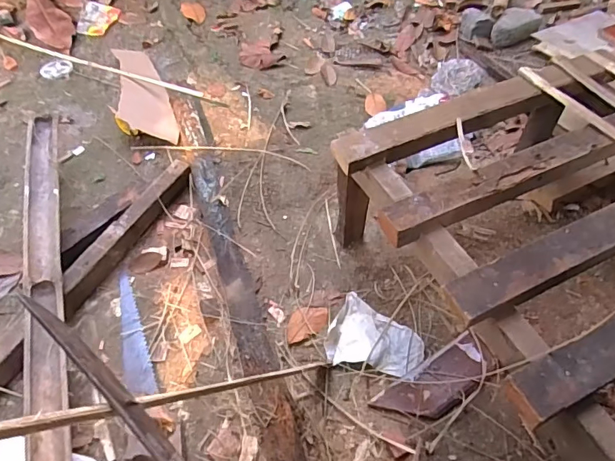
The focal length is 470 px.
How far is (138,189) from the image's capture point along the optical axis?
3.654 feet

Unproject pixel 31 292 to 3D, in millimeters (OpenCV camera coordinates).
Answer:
(-531, 119, 903)

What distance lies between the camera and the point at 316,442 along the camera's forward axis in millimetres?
803

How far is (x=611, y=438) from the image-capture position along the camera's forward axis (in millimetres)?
529

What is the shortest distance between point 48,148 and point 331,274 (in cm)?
72.7

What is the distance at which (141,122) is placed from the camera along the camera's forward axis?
1.267 meters

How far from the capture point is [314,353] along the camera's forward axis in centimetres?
89.4

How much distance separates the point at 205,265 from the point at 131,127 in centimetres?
49.7

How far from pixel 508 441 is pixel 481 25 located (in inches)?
48.12

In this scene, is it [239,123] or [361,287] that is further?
[239,123]

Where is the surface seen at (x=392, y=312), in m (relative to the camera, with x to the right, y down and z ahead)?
(0.172, 0.166, 0.948)

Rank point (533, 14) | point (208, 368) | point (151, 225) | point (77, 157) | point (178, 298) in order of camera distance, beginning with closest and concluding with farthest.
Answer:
point (208, 368)
point (178, 298)
point (151, 225)
point (77, 157)
point (533, 14)

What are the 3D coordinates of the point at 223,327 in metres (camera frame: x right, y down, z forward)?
(-0.169, 0.196, 0.940)

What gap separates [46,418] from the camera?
30.8 centimetres

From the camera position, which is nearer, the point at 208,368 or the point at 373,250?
the point at 208,368

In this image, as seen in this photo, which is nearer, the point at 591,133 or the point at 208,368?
the point at 591,133

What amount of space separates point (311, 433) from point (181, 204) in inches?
23.63

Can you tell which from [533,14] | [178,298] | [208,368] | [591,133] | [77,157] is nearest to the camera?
[591,133]

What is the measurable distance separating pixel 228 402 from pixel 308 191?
53.2 cm

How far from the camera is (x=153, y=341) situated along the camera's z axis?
919 mm

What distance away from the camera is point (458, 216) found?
2.375 ft

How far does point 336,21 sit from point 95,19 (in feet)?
2.796

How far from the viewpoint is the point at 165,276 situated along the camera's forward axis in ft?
3.318
